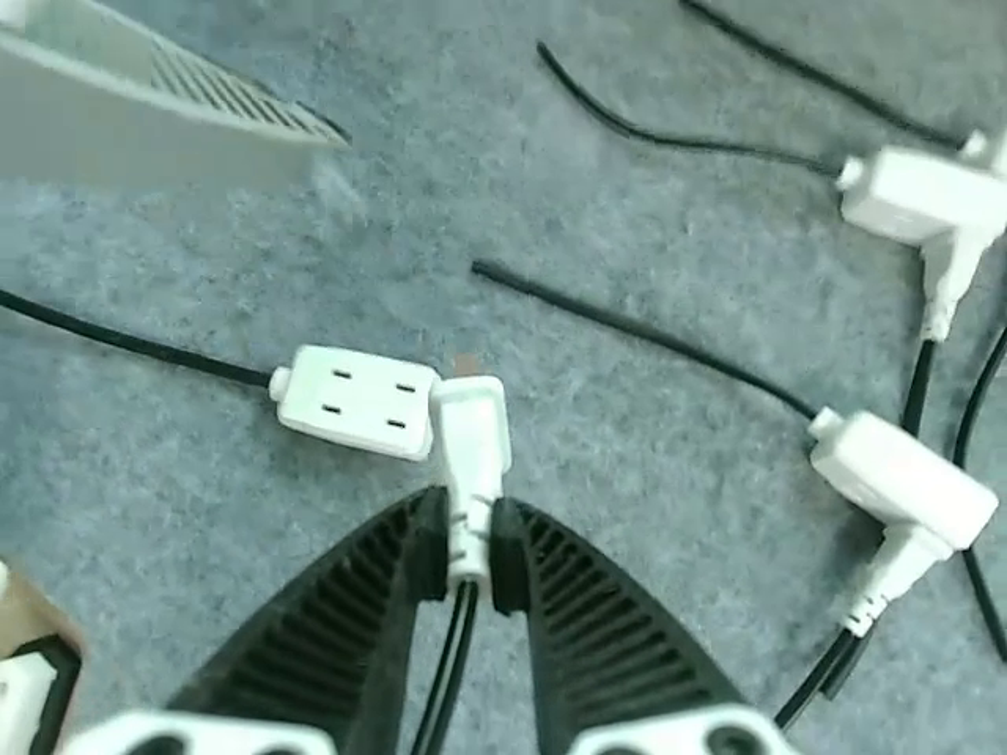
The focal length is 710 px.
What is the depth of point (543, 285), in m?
0.257
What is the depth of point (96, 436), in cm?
24.0
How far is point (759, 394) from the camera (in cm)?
24.9
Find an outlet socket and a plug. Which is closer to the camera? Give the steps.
Outlet socket: at (354, 401), depth ≈ 22.7 cm
Plug: at (472, 422), depth ≈ 13.1 cm
Depths: 13.1 < 22.7
Closer to the camera: plug
